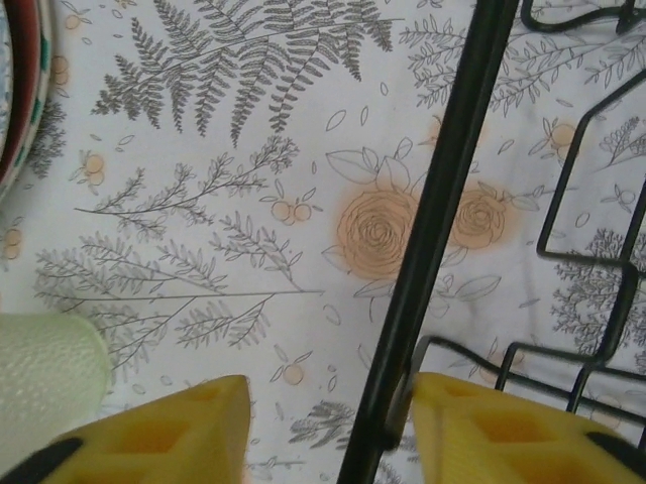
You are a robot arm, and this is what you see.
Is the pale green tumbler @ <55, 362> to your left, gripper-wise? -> yep
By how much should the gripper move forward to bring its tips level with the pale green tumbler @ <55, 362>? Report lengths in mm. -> 58
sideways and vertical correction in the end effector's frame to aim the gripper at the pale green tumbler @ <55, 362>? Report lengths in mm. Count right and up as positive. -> [-114, -43]
